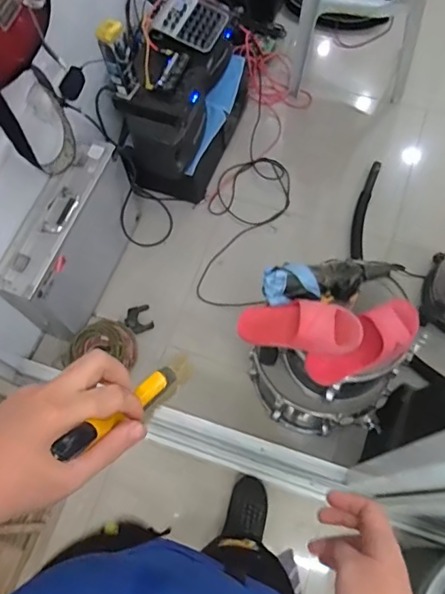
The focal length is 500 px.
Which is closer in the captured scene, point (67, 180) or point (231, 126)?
point (67, 180)

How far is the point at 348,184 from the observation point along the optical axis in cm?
184.6

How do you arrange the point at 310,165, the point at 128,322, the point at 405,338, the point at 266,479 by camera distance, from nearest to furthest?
1. the point at 405,338
2. the point at 266,479
3. the point at 128,322
4. the point at 310,165

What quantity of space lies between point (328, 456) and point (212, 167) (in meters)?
1.099

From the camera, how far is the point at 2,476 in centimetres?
36.5

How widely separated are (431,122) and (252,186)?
810mm

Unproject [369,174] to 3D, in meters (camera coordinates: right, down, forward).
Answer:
(0.542, -0.449, 1.867)

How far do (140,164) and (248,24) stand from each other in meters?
0.841

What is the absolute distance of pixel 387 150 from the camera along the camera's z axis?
75.23 inches

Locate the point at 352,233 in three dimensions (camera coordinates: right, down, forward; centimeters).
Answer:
(45.1, -21.9, 176.4)

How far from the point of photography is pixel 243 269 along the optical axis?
176.8 centimetres

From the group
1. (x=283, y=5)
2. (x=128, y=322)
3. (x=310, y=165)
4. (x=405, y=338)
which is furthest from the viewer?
(x=283, y=5)

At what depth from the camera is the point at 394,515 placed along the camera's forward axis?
1216 mm

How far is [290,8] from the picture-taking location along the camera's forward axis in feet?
7.381

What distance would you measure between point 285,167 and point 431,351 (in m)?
0.884

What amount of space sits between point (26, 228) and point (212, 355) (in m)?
0.754

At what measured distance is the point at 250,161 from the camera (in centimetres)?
190.5

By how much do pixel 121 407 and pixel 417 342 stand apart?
5.727 ft

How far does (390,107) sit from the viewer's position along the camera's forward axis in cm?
201.2

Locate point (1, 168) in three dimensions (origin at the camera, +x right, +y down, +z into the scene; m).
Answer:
(-0.551, -0.319, 1.256)

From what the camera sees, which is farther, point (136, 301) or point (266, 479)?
point (136, 301)

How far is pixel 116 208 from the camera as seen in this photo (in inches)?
63.34

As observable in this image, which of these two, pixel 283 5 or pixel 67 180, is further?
pixel 283 5
